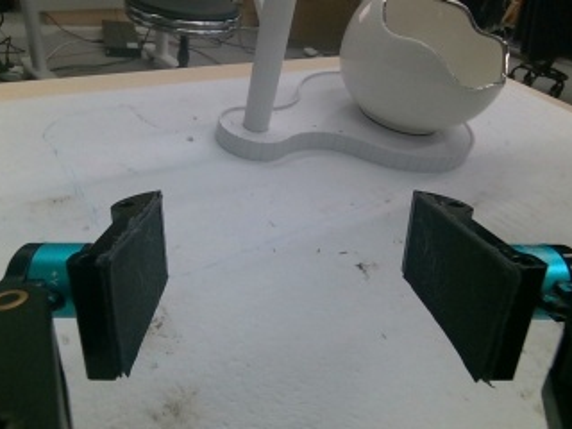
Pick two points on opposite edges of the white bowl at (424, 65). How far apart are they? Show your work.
True size: about 13.6 cm
Opposite edges: (342, 67), (506, 67)
Size in pixels = 506 - 342 = 164 px
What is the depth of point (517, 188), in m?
0.327
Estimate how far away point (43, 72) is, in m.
1.545
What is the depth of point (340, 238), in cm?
23.8
